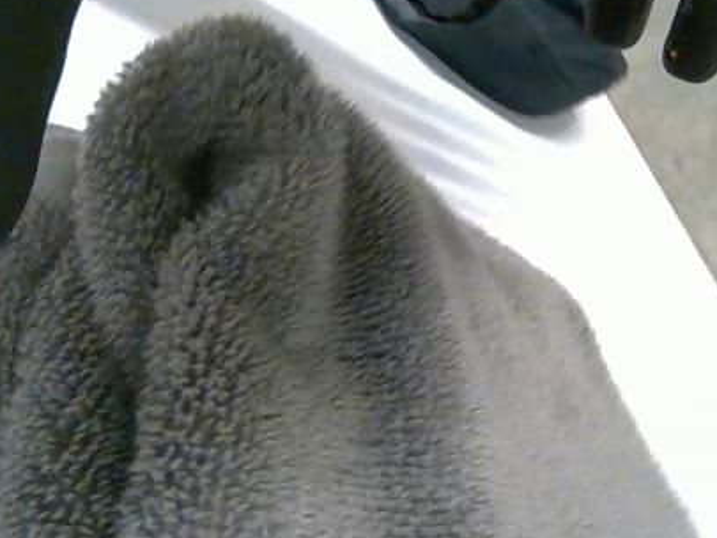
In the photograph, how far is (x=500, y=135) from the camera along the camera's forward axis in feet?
1.519

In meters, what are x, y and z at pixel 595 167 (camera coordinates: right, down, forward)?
(0.204, -0.088, 0.586)

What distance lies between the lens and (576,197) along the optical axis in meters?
0.502

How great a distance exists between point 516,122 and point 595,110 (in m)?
0.266

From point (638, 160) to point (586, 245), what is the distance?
33.2cm

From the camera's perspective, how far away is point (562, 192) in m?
0.488

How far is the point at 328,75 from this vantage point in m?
0.347

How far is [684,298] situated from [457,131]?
0.277 meters

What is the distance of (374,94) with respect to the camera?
0.368 metres

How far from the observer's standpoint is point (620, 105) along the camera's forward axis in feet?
2.610

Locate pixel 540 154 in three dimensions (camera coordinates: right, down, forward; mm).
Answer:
(132, -83, 497)

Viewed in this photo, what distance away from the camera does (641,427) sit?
36.9cm

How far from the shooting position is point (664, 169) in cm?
74.1

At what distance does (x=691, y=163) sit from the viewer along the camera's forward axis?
72.0cm

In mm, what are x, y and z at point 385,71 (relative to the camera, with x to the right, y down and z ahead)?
(15, -112, 392)
